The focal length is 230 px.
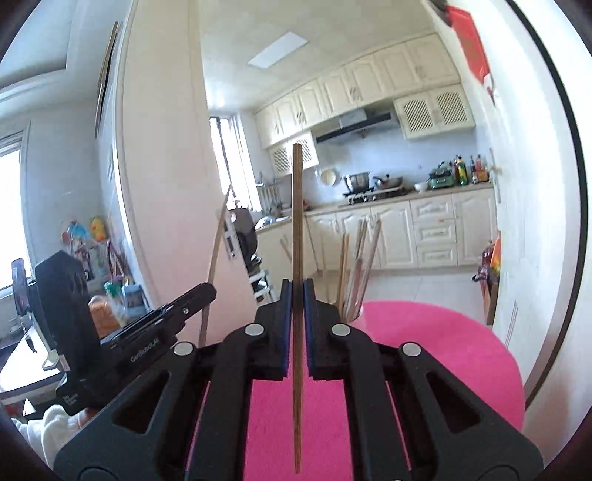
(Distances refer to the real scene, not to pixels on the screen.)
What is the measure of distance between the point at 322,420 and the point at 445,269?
2114 mm

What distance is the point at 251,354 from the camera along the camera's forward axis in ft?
0.236

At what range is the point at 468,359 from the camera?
223mm

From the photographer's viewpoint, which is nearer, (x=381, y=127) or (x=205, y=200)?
(x=205, y=200)

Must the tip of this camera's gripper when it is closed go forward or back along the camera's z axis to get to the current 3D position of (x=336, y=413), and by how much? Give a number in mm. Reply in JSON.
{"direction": "forward", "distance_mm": 97}

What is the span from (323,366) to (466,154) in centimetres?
250.5

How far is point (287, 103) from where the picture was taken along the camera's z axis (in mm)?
2537

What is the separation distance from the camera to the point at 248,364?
0.217 feet

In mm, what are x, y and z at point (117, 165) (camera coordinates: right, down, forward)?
(-423, -147, 398)

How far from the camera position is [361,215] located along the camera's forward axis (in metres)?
2.220

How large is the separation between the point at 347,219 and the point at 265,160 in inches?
56.88

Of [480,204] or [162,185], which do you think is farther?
[480,204]

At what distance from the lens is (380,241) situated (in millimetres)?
2151

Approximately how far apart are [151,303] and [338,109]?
94.83 inches

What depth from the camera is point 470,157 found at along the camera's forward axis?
62.66 inches

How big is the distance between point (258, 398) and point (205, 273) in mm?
349

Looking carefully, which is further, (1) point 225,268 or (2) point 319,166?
(2) point 319,166

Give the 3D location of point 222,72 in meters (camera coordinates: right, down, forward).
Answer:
(-0.715, -1.479, 1.721)

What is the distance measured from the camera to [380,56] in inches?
66.92

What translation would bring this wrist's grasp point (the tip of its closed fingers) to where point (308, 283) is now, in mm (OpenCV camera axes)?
(5, -7, -9)

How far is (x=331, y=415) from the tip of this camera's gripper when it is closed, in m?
0.238

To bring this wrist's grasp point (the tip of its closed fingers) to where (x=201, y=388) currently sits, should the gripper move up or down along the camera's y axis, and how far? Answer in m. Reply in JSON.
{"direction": "down", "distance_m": 0.021}

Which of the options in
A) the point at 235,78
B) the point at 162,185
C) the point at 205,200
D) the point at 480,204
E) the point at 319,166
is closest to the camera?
the point at 162,185

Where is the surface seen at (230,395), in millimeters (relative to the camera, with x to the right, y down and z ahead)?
(-19, 47, 49)

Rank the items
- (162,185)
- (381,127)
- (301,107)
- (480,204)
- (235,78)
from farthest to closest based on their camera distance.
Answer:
(301,107)
(381,127)
(235,78)
(480,204)
(162,185)

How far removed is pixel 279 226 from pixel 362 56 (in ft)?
6.630

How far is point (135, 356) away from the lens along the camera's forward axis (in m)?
0.090
